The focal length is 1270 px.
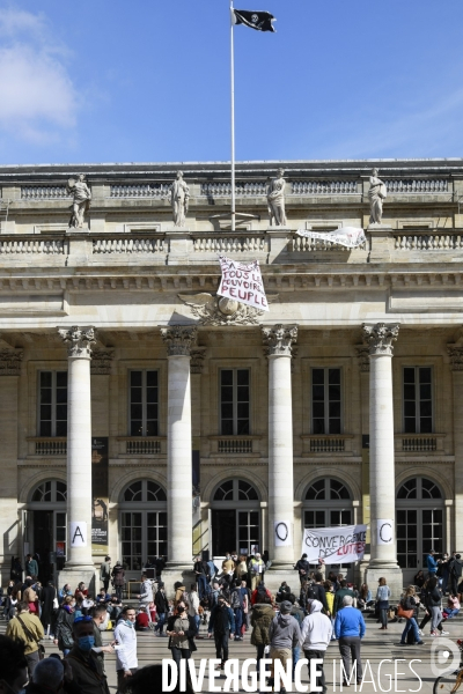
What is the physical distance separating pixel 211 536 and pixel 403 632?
1328 centimetres

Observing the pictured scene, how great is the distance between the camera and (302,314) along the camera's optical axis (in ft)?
123

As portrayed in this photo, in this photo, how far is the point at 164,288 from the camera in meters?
37.6

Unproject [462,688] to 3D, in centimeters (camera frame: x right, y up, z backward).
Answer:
(373, -553, -2056)

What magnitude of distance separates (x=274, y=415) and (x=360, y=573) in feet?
19.4

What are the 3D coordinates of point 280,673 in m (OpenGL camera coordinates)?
(0.74, -4.92, -19.16)

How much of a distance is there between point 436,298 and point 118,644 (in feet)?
70.4

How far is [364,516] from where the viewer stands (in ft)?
132

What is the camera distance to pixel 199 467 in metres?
41.5

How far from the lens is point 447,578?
3725 cm

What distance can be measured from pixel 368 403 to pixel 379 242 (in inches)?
238

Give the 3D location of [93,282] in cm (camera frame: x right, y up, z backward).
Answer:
(-409, 190, -3762)

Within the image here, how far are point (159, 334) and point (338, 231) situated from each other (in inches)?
253

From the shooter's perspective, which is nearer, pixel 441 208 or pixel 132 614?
pixel 132 614

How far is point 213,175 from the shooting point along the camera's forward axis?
43.7 meters

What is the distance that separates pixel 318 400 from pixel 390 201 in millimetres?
7100

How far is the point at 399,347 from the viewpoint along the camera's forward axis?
136 feet

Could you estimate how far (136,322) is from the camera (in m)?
37.7

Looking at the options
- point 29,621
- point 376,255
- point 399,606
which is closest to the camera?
point 29,621

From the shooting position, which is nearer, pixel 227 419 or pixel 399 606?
pixel 399 606

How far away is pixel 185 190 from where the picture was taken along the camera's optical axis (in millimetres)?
38719

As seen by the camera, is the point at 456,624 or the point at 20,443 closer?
the point at 456,624

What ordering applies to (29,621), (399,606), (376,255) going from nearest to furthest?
(29,621) < (399,606) < (376,255)
